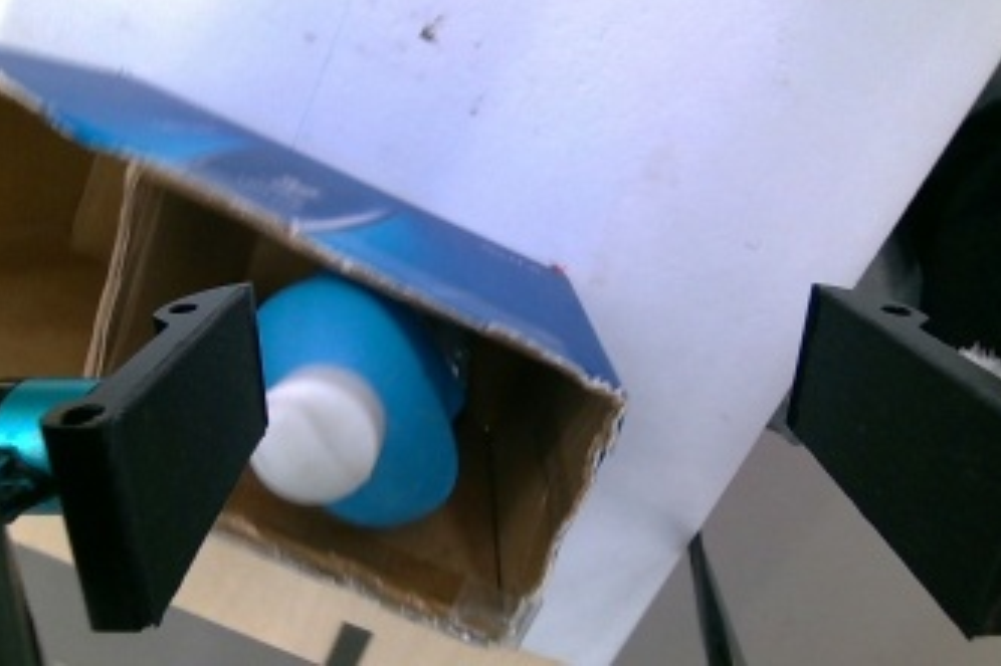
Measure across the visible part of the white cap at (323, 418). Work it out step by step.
Physical size ≈ 3.6 cm
Edge pixels: (303, 504), (335, 370)
Size in the image = sqrt((335 - 303)^2 + (504 - 370)^2) = 138 px
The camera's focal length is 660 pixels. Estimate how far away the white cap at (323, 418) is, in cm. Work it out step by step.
Depth = focal length * physical size / size in the image = 660 * 3.6 / 138 = 17.2 cm
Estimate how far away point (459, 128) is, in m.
0.329
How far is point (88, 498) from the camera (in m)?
0.066
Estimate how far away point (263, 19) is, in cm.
31.9
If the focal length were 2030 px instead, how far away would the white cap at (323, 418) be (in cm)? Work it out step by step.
Depth = focal length * physical size / size in the image = 2030 * 3.6 / 138 = 53.0 cm
